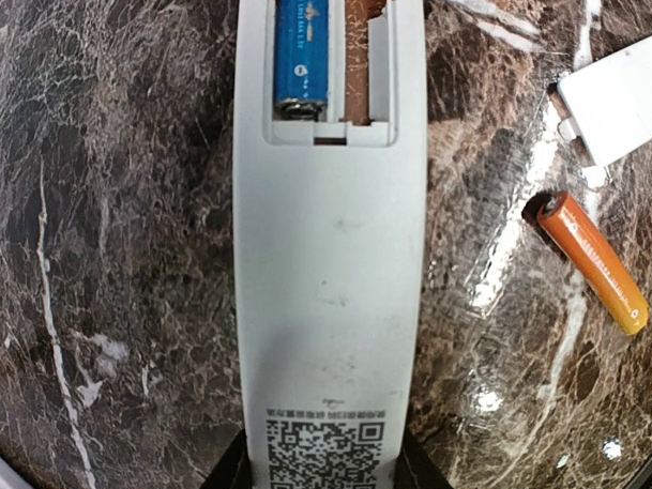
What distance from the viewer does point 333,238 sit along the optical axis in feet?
0.214

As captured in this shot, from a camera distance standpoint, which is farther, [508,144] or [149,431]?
[149,431]

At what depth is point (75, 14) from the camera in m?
0.089

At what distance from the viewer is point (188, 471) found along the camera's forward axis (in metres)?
0.110

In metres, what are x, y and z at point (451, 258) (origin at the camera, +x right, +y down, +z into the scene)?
(0.030, 0.003, 0.084)

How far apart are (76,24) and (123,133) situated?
5.0 cm

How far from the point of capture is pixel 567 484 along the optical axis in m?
0.088

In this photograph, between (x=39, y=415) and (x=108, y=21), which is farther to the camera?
(x=39, y=415)

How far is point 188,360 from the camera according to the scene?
0.329 ft

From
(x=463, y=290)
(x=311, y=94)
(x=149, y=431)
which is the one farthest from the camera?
(x=149, y=431)

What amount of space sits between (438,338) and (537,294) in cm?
2.8

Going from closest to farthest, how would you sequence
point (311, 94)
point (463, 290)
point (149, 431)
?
1. point (311, 94)
2. point (463, 290)
3. point (149, 431)

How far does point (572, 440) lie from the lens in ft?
0.281

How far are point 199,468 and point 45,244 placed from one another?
97 mm

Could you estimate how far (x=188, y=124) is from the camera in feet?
0.291

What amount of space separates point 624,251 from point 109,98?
0.152 meters

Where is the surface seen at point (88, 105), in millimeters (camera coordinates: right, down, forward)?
(-74, -44, 93)

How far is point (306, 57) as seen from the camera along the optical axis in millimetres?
61

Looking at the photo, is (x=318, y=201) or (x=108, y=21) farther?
(x=108, y=21)

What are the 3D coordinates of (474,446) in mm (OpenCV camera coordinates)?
(44, 59, 91)

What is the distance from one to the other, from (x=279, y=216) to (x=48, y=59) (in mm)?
112

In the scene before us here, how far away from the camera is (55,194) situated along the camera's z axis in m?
0.100

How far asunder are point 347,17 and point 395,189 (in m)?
0.039
